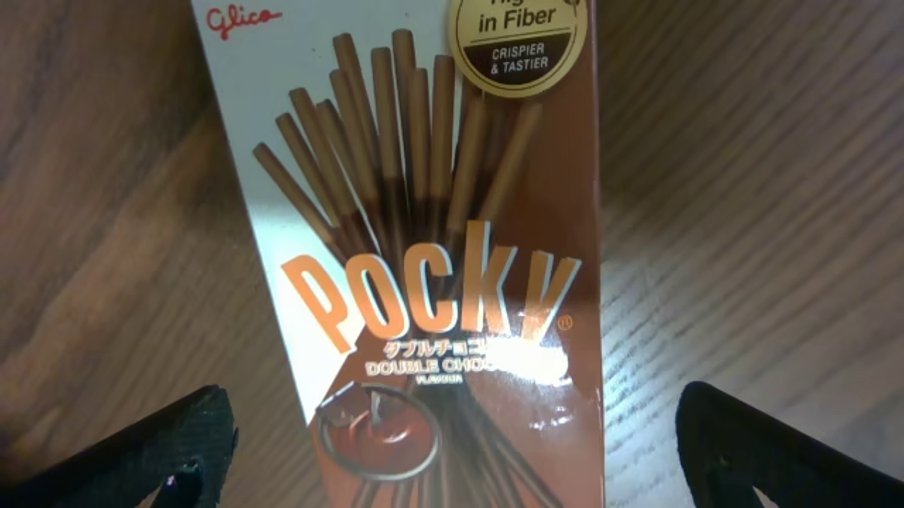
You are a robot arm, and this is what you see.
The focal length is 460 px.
The alignment correction needed for the Pocky box at (410, 105) in the gripper frame is 0.7 centimeters left and 6.0 centimeters up.
Projected onto the approach axis, the distance from the fingertips to the Pocky box at (410, 105) comes to 2.0 centimeters.
